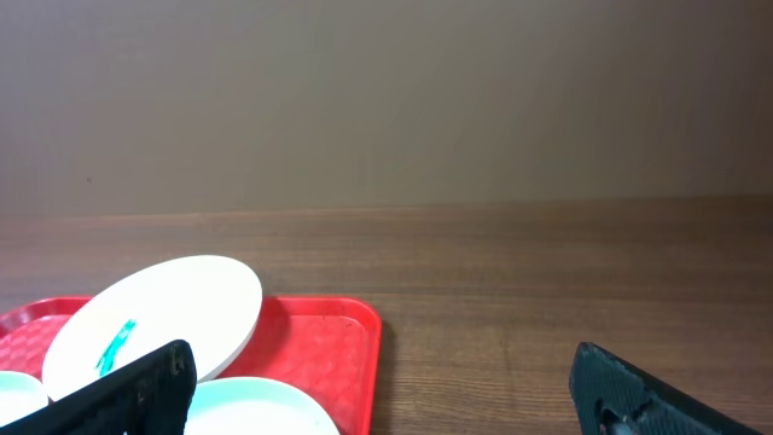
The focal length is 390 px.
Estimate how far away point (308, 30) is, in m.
0.52
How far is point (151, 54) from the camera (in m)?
0.55
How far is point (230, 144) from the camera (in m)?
0.60
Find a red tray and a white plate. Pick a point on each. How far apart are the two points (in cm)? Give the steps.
Red tray: at (332, 344), depth ~ 35.5 cm
White plate: at (158, 317), depth ~ 39.5 cm
Offset across the image ~ 18.3 cm
Depth offset = 39.5 - 35.5 = 4.0 cm
Total distance = sqrt(offset across the image**2 + depth offset**2) = sqrt(18.3**2 + 4.0**2) = 18.7 cm
